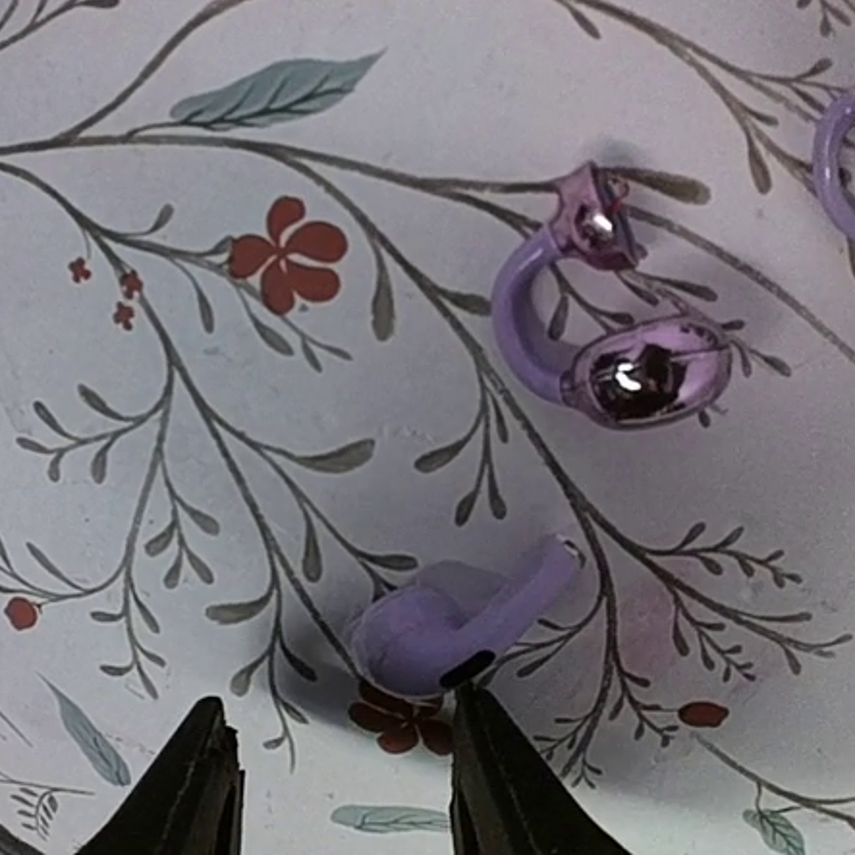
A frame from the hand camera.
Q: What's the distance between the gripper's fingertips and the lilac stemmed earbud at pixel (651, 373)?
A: 70 millimeters
